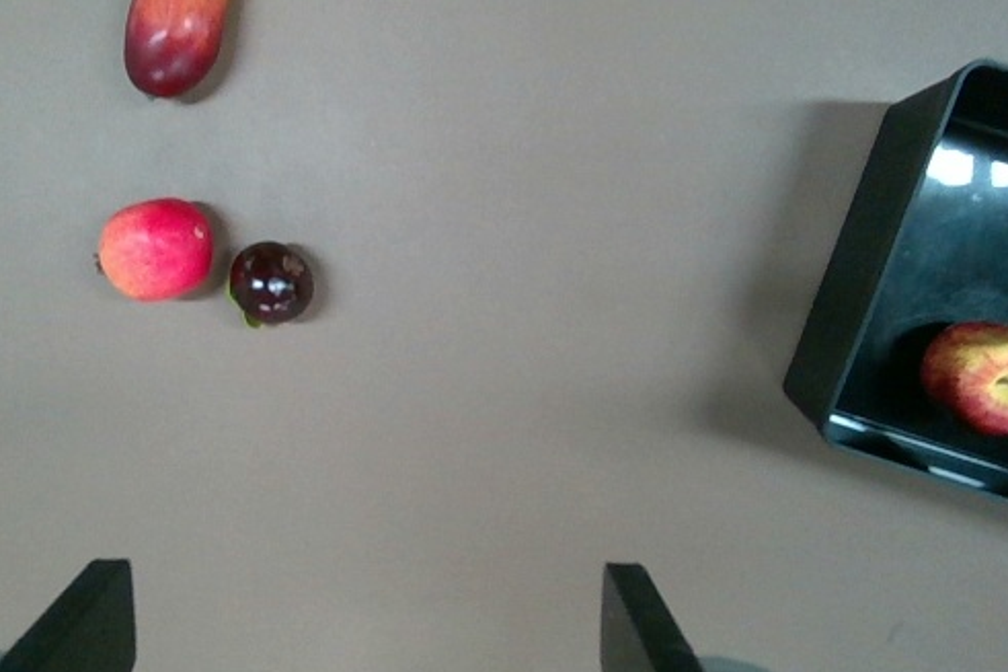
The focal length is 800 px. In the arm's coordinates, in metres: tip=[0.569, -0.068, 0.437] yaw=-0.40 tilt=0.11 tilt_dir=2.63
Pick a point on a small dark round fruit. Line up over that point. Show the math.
Small dark round fruit: pixel (272, 282)
Where the gripper would land: (466, 339)
Offset right in the picture ≈ -0.133 m
Offset up in the picture ≈ 0.048 m
Picture right, in the arm's axes = (cos(yaw), sin(yaw)) = (cos(-0.40), sin(-0.40)) = (0.921, -0.389)
Picture up, in the arm's axes = (-sin(yaw), cos(yaw)) = (0.389, 0.921)
Move = offset right · picture right + offset up · picture up = -0.133 · (0.921, -0.389) + 0.048 · (0.389, 0.921) = (-0.104, 0.096) m
New position = tip + move = (0.569, -0.068) + (-0.104, 0.096) = (0.465, 0.028) m
Length of the move = √((-0.104)² + 0.096²) = 0.142 m
Lined up to begin with (within 0.02 m)? 0.142 ≥ 0.02, so no
